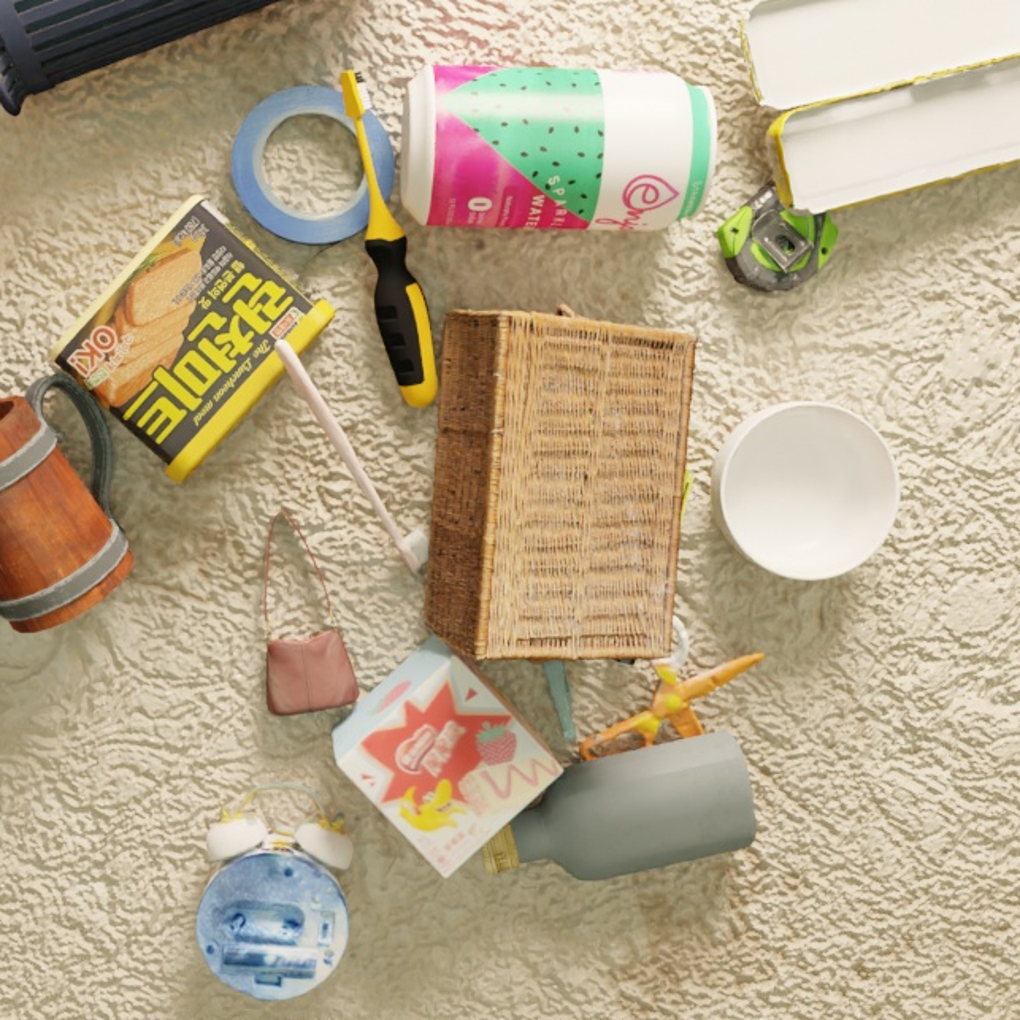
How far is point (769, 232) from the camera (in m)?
0.833
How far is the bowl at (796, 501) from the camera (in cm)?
85.6
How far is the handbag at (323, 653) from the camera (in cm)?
86.4
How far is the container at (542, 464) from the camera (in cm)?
81.0
